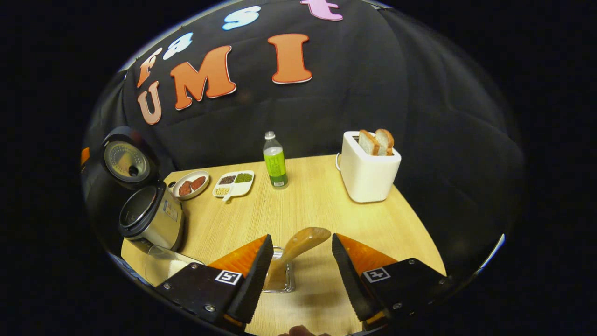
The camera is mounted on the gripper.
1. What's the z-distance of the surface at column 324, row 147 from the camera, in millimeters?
711
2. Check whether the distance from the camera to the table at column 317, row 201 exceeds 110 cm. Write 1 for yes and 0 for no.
0
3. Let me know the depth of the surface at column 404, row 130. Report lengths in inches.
25.4
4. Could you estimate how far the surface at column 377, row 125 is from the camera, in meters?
0.638
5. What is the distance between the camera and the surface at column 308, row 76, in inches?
19.9
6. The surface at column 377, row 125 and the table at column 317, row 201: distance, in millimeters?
529
